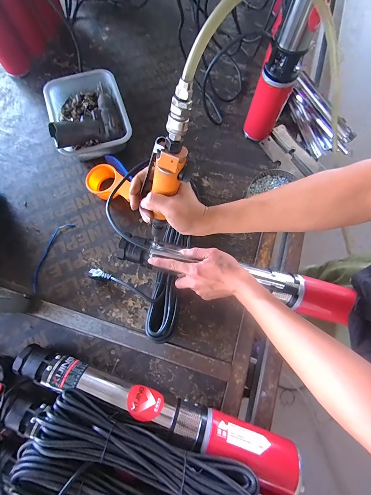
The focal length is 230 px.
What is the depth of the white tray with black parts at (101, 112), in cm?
60.6
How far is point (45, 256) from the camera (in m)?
0.542
